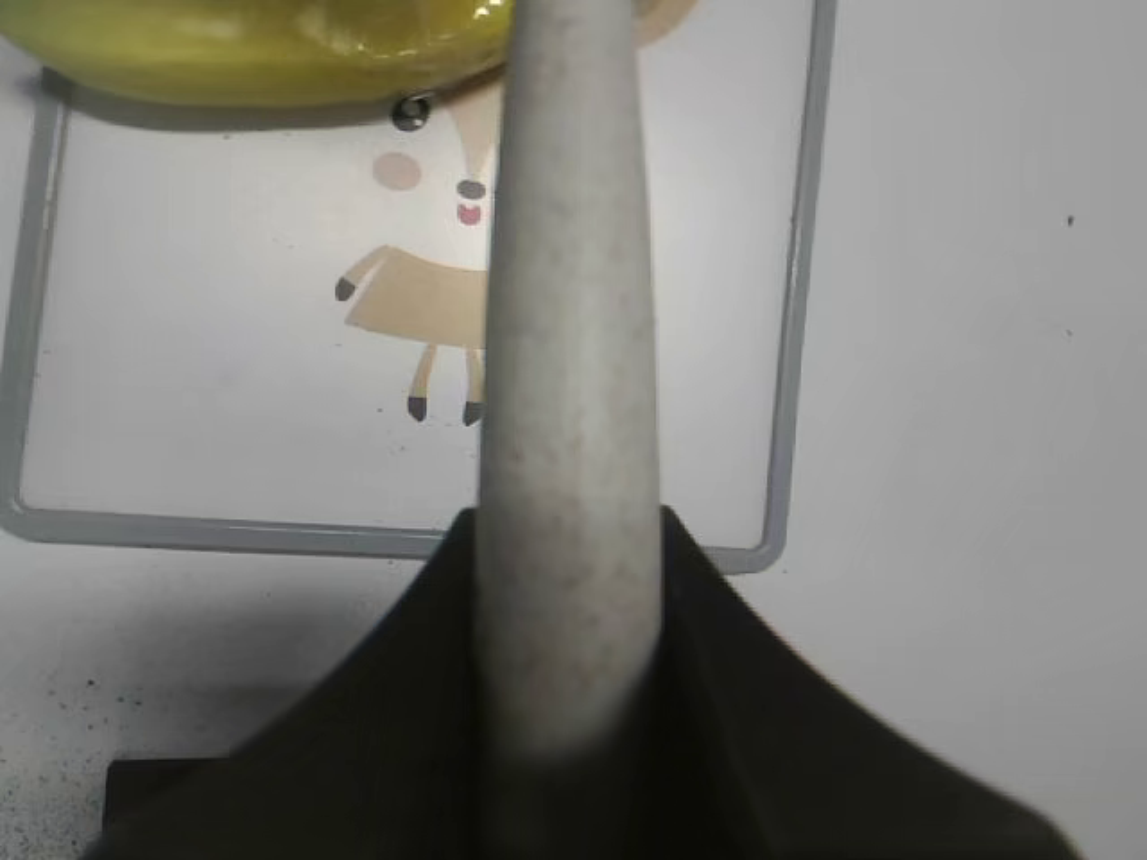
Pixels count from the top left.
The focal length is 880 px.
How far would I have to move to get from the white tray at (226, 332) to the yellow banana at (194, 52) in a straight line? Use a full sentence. In the real scene, the white tray at (226, 332) and the yellow banana at (194, 52) are separated by 7.0 cm, point to point.
